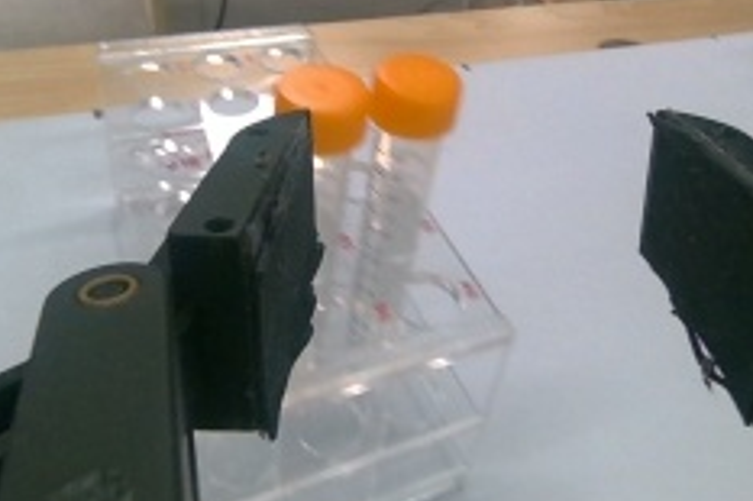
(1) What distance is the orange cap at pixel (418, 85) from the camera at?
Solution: Depth: 15.8 centimetres.
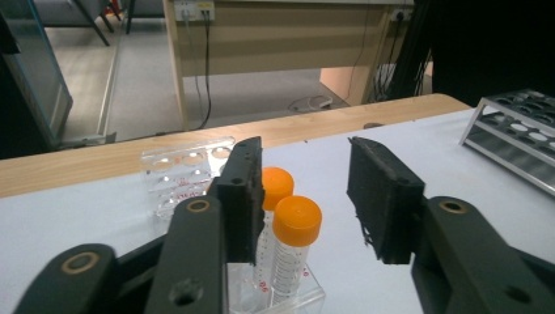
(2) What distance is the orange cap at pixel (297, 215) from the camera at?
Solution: Depth: 11.7 centimetres.
